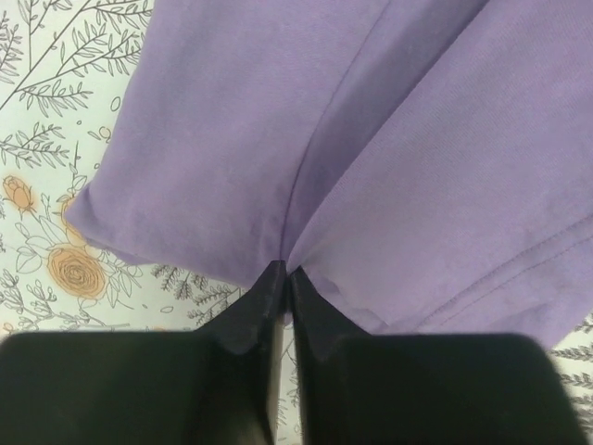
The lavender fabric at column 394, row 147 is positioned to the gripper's right.
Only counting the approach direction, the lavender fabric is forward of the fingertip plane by 0.03 m.
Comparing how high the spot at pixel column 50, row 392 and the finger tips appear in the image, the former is lower.
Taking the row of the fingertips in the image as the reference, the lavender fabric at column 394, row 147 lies above it.
